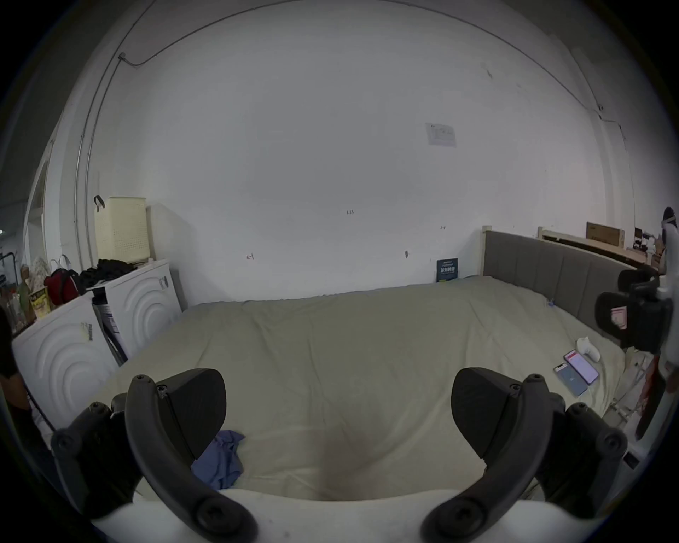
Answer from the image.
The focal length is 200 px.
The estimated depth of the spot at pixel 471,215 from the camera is 118 centimetres.
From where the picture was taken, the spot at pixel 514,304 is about 70 centimetres away.
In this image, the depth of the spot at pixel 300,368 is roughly 57 centimetres.
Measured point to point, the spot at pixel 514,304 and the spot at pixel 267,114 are 174 centimetres apart.
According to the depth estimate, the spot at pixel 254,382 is 50 centimetres from the camera.
